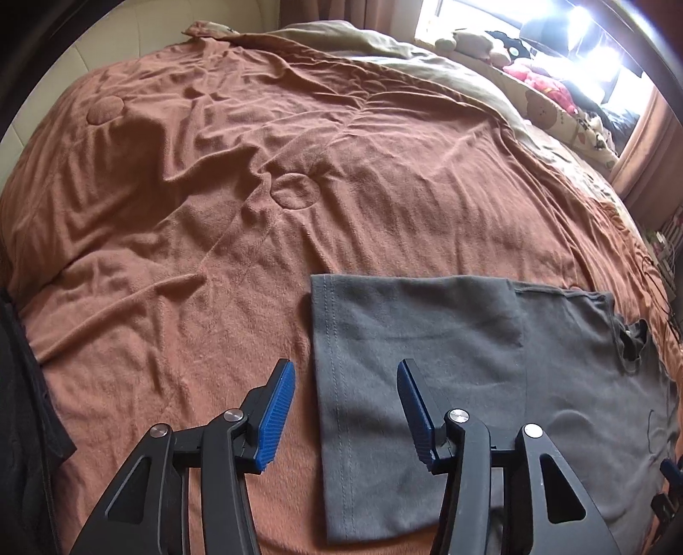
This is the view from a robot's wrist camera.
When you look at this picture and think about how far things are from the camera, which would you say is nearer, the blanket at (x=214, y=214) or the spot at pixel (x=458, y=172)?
the blanket at (x=214, y=214)
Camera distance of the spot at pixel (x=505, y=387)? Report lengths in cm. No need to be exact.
20 cm
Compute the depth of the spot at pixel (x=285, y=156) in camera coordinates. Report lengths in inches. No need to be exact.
11 in
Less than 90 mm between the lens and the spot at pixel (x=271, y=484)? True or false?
false
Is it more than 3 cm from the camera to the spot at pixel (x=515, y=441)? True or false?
true
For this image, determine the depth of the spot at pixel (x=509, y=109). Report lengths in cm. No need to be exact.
51 cm
